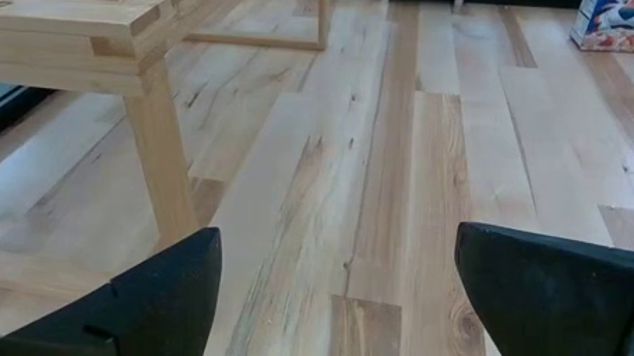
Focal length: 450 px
- What's the depth of the spot at pixel (356,214) in this frame?
- roughly 32.7 centimetres
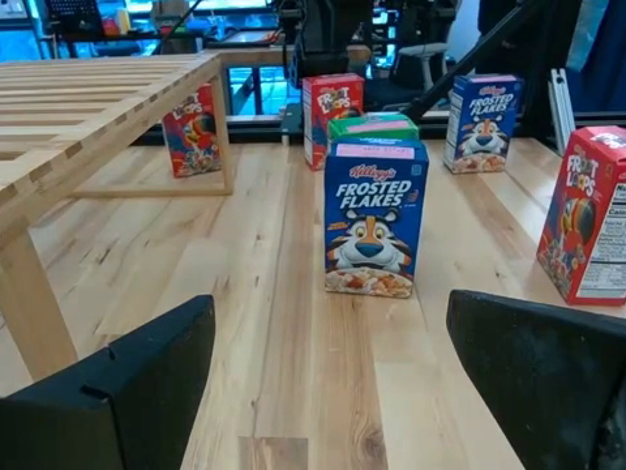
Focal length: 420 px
- What's the depth of the spot at pixel (91,347) in this frame?
- roughly 31.8 centimetres
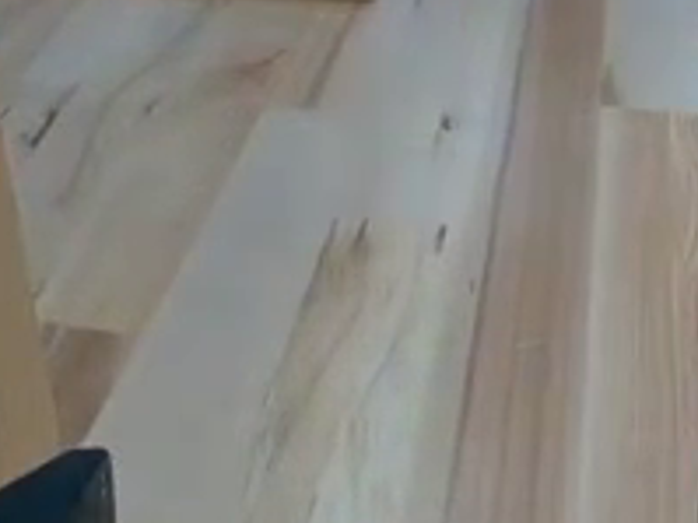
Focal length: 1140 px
- What's the depth of the spot at pixel (334,149) in this frame?
- roughly 44.2 centimetres
